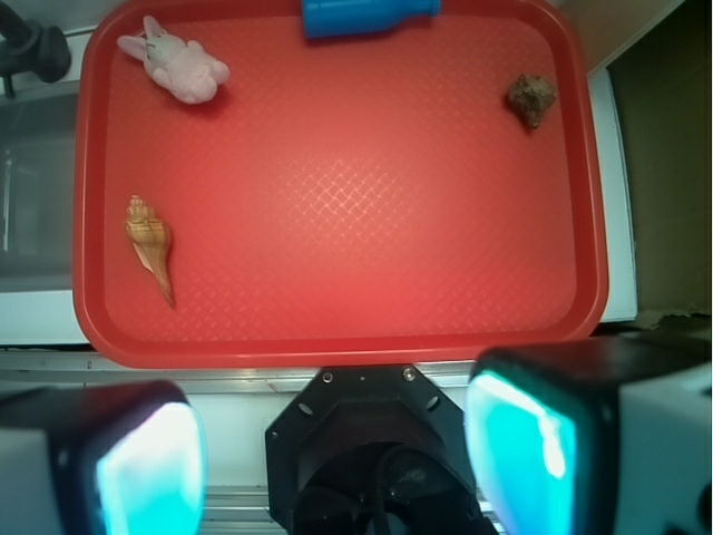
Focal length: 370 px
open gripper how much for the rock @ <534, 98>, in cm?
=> 3.6 centimeters.
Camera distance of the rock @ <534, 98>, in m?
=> 0.280 meters.
